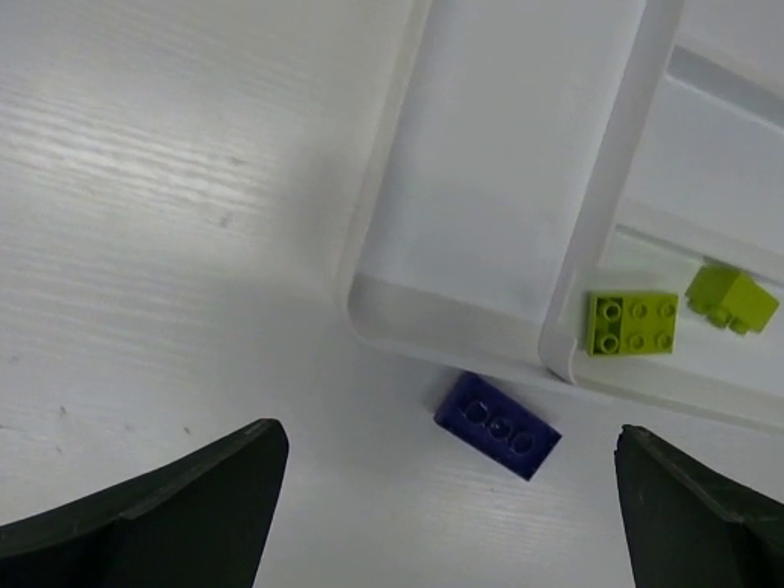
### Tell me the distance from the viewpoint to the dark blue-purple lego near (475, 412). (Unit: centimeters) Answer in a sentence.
Seen from the camera, the dark blue-purple lego near (475, 412) lies at a depth of 30.4 centimeters.

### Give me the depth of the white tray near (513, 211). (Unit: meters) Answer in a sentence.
The white tray near (513, 211) appears at a camera distance of 0.290 meters.

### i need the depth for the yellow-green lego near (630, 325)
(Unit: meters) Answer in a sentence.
The yellow-green lego near (630, 325) has a depth from the camera of 0.299 meters.

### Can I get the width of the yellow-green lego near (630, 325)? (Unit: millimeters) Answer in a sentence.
The estimated width of the yellow-green lego near (630, 325) is 31 millimeters.

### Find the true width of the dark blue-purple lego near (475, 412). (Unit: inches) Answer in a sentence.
Measured across, the dark blue-purple lego near (475, 412) comes to 1.2 inches.

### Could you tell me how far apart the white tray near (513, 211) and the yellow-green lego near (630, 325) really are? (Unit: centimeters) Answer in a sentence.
The white tray near (513, 211) and the yellow-green lego near (630, 325) sit about 8.1 centimeters from each other.

